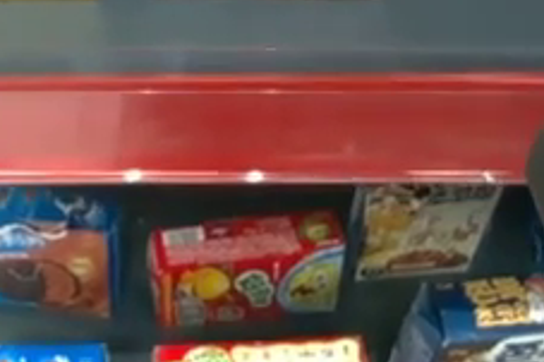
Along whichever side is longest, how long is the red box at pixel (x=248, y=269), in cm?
15.2 cm
